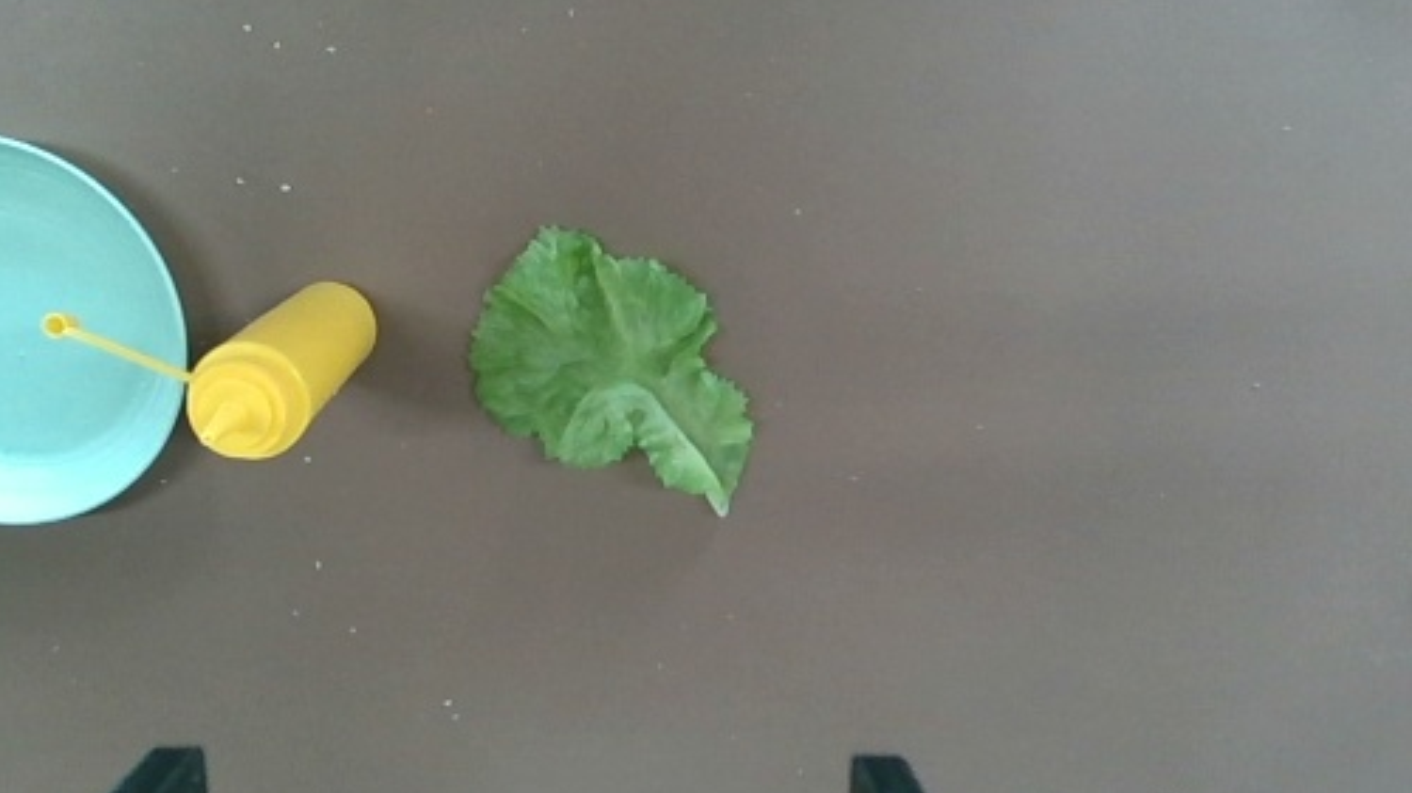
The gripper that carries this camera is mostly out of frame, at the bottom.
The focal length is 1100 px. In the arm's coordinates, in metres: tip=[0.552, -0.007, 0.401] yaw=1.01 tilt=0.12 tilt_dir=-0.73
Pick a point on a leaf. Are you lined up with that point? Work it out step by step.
Leaf: at (588, 337)
Going straight down, the gripper lands at: (597, 320)
Offset right in the picture ~ -0.004 m
Offset up in the picture ~ -0.009 m
Picture right, in the arm's axes = (cos(yaw), sin(yaw)) = (cos(1.01), sin(1.01)) = (0.532, 0.847)
Picture up, in the arm's axes = (-sin(yaw), cos(yaw)) = (-0.847, 0.532)
Move = offset right * picture right + offset up * picture up = -0.004 * (0.532, 0.847) + (-0.009) * (-0.847, 0.532) = (0.005, -0.008) m
Goal = tip + move = (0.552, -0.007) + (0.005, -0.008) = (0.557, -0.015) m
Distance to move = sqrt(0.005**2 + (-0.008)**2) = 0.009 m
Lined up (within 0.02 m)? 0.009 < 0.02, so yes
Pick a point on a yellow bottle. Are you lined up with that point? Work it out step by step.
Yellow bottle: at (261, 385)
Going straight down, the gripper lands at: (597, 320)
Offset right in the picture ~ -0.123 m
Offset up in the picture ~ 0.001 m
Picture right, in the arm's axes = (cos(yaw), sin(yaw)) = (cos(1.01), sin(1.01)) = (0.532, 0.847)
Picture up, in the arm's axes = (-sin(yaw), cos(yaw)) = (-0.847, 0.532)
Move = offset right * picture right + offset up * picture up = -0.123 * (0.532, 0.847) + 0.001 * (-0.847, 0.532) = (-0.066, -0.104) m
Goal = tip + move = (0.552, -0.007) + (-0.066, -0.104) = (0.486, -0.111) m
Distance to move = sqrt((-0.066)**2 + (-0.104)**2) = 0.123 m
Lined up (within 0.02 m)? 0.123 >= 0.02, so no
